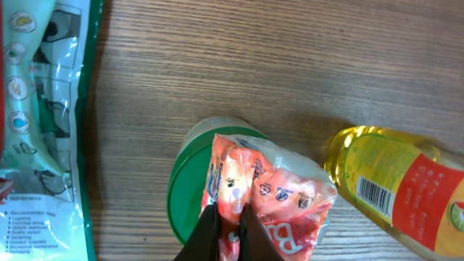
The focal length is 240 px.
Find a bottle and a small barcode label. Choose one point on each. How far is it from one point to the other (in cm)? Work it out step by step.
Bottle: pixel (395, 171), depth: about 13.6 cm
Small barcode label: pixel (375, 196), depth: about 14.6 cm
Offset across the image: about 1.8 cm
Depth offset = 14.6 - 13.6 = 1.0 cm
Distance = sqrt(offset across the image^2 + depth offset^2) = sqrt(1.8^2 + 1.0^2) = 2.1 cm
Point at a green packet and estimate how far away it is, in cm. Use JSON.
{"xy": [48, 26], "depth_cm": 14.7}
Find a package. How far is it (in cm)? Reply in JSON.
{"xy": [259, 175], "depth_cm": 8.9}
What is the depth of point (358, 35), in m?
0.190
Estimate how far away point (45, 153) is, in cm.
14.9
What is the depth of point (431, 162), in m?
0.122
